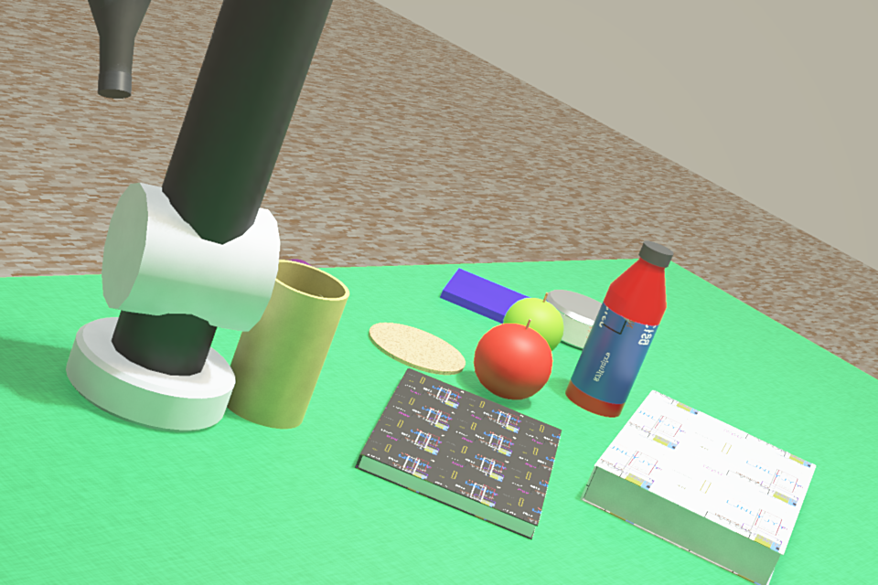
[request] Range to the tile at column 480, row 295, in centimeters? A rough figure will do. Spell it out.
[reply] one hundred eighty-three centimetres
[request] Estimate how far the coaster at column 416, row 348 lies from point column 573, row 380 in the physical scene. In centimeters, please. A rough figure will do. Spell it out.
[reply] sixteen centimetres
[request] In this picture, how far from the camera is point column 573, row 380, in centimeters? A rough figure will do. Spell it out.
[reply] one hundred sixty-six centimetres
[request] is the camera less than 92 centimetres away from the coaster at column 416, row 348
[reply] nope
